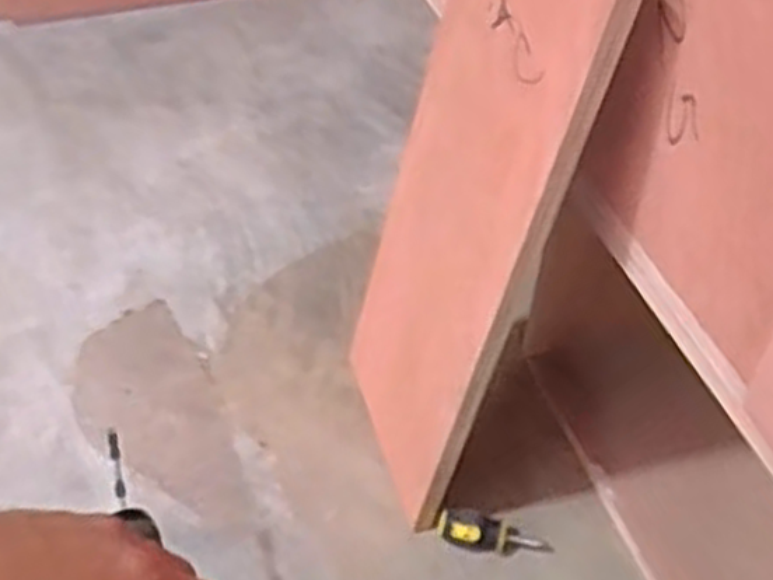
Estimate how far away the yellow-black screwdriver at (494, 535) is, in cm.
91.6
